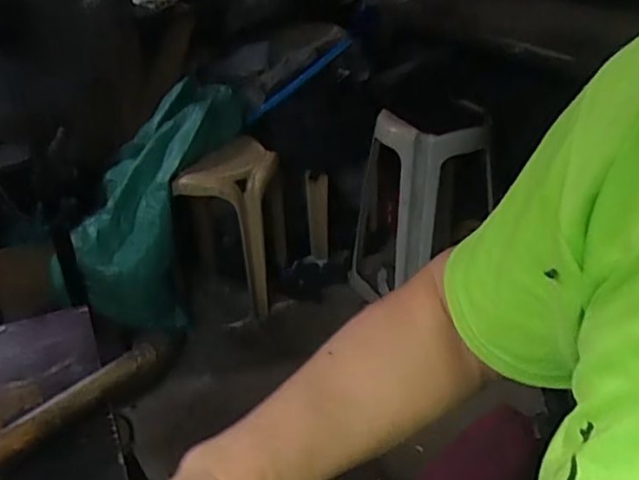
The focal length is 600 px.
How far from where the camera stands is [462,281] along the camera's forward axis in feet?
1.110

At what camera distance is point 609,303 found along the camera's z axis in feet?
0.703

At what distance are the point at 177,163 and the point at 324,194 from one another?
57.0cm

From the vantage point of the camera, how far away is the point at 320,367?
0.361 metres

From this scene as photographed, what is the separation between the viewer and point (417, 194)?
4.622ft

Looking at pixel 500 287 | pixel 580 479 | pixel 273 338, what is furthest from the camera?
pixel 273 338

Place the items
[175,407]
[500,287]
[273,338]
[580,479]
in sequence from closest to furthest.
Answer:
[580,479] → [500,287] → [175,407] → [273,338]

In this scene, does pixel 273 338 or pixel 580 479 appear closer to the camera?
pixel 580 479

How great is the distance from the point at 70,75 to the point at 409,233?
0.892m

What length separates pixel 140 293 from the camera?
1.562m

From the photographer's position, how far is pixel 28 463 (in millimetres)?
400

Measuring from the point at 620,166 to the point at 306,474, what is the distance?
22.3 cm

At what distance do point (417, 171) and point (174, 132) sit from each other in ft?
2.178

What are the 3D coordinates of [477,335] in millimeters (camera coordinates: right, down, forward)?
(86, 52, 326)

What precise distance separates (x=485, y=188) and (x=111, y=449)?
1.307 metres

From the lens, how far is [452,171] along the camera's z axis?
1419 millimetres

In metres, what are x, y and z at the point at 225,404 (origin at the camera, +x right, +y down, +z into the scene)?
(-0.246, 0.429, 1.570)

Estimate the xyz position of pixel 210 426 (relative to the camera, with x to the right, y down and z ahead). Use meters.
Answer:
(-0.285, 0.489, 1.573)

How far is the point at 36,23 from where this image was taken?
124.6cm

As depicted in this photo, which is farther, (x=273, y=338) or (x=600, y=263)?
(x=273, y=338)

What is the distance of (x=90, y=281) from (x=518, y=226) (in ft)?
4.638

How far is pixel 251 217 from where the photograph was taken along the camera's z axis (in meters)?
1.584

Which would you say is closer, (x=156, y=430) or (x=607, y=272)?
(x=607, y=272)
